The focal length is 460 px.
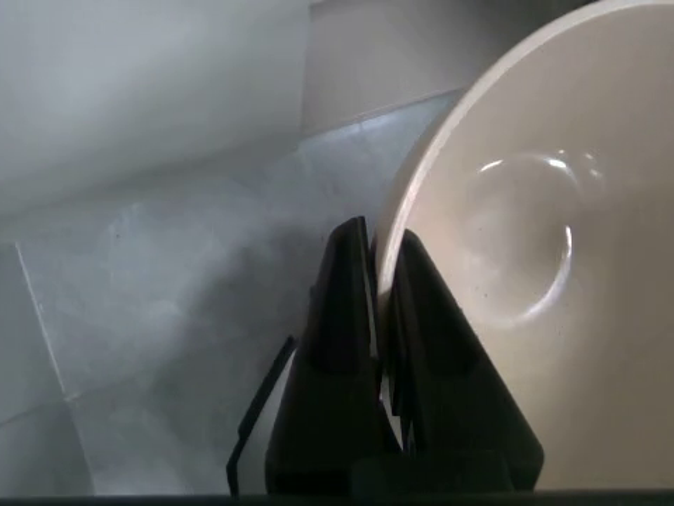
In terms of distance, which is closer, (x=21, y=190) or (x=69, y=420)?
(x=21, y=190)

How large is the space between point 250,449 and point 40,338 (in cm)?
37.6

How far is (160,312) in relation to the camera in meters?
0.677

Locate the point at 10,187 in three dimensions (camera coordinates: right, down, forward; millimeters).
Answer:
(-298, -60, 416)

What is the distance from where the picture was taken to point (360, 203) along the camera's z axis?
73.5 centimetres

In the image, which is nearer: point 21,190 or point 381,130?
point 21,190

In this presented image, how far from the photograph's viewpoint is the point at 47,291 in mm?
655

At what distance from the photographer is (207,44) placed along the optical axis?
12.05 inches

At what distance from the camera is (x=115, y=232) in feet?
2.209

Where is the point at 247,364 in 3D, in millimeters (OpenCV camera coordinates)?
(-135, 169, 689)

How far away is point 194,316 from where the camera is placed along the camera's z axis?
2.241 feet

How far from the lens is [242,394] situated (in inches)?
26.99

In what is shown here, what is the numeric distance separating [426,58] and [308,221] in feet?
0.958

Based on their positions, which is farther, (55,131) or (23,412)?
(23,412)

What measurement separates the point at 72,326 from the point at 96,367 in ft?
0.224

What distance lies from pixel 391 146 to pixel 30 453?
65.7cm

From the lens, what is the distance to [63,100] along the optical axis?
1.018 ft

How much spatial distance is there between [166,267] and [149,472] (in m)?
0.305

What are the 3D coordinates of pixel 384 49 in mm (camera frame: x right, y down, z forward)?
(65, -281, 636)

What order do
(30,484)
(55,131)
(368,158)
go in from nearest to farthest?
1. (55,131)
2. (30,484)
3. (368,158)

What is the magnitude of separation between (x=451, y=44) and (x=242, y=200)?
1.251 feet

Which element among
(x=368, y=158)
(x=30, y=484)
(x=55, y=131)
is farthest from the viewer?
(x=368, y=158)

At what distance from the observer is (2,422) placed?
0.522 metres
